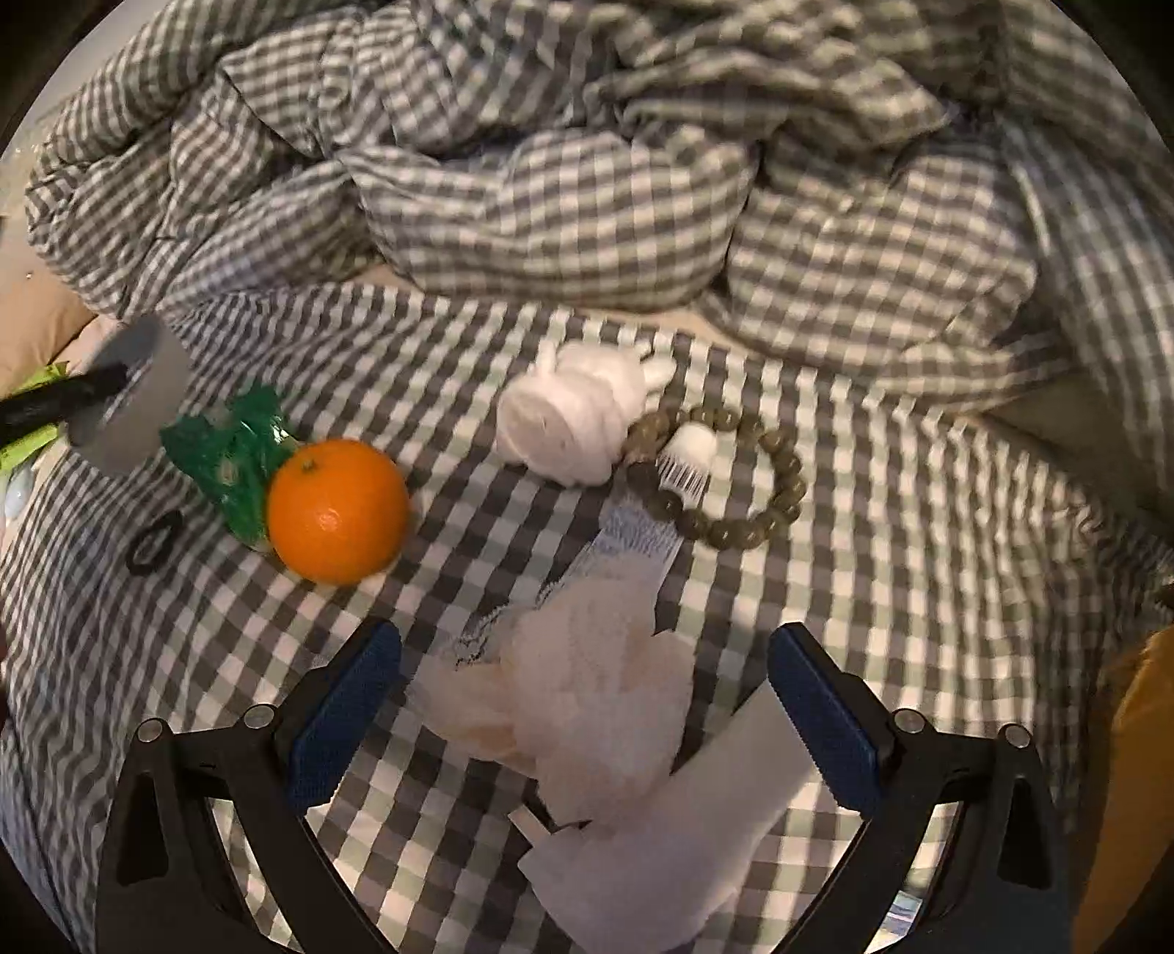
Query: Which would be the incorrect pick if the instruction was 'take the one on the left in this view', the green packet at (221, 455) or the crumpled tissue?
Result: the crumpled tissue
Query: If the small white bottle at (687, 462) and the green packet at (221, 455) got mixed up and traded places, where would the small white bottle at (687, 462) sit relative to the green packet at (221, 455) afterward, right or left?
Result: left
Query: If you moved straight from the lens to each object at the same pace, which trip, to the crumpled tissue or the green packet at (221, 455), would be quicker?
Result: the crumpled tissue
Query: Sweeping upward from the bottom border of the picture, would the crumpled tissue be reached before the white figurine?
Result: yes
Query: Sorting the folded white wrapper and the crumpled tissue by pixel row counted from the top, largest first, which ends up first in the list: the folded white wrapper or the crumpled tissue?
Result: the folded white wrapper
